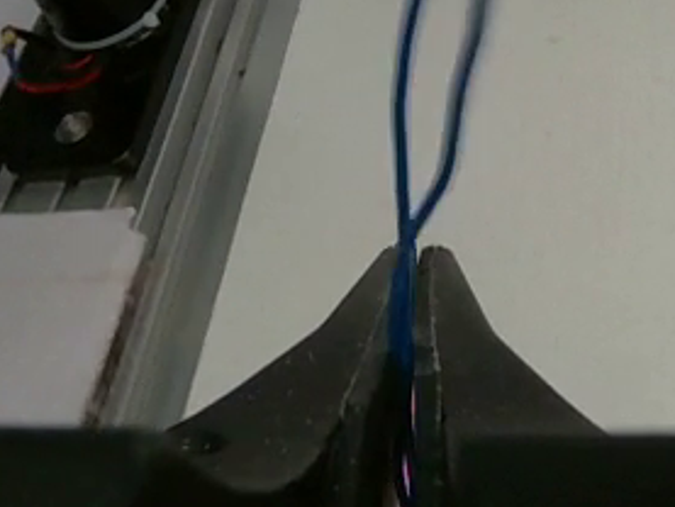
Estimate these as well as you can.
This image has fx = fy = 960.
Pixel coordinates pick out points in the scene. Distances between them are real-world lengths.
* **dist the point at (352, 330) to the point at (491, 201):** 28.3 centimeters
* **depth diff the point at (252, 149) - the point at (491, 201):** 6.6 centimeters
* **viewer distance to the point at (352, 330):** 10.8 centimeters
